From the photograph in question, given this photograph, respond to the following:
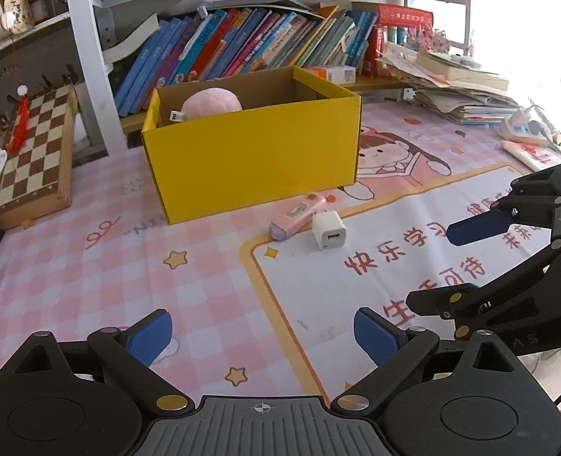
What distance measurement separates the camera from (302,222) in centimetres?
32.3

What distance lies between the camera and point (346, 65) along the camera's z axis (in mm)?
676

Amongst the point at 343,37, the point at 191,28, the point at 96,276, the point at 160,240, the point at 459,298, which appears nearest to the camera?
the point at 459,298

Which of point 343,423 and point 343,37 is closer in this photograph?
point 343,423

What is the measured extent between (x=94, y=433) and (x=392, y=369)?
0.237 ft

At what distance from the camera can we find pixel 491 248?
0.964ft

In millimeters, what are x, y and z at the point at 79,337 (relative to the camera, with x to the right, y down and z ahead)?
(-184, 100, 228)

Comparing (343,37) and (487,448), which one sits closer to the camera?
(487,448)

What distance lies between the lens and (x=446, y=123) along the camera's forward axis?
1.909 feet

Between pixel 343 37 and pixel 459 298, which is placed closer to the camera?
pixel 459 298

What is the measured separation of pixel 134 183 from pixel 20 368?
412 millimetres

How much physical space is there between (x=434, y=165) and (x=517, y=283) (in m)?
0.38

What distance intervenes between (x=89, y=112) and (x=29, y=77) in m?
0.32

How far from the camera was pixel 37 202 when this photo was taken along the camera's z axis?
13.90 inches

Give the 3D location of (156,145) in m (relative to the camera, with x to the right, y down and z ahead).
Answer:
(-0.122, -0.083, 0.283)

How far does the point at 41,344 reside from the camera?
6.9 centimetres

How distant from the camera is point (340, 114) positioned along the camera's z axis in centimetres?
32.4

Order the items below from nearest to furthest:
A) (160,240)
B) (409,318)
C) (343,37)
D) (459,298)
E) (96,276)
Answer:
(459,298) < (409,318) < (96,276) < (160,240) < (343,37)

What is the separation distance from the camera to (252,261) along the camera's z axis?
298mm

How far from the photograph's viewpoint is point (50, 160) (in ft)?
1.23

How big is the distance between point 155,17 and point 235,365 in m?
0.58

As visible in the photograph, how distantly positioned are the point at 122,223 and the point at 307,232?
229mm

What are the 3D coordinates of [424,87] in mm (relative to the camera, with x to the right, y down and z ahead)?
(330, -319, 598)
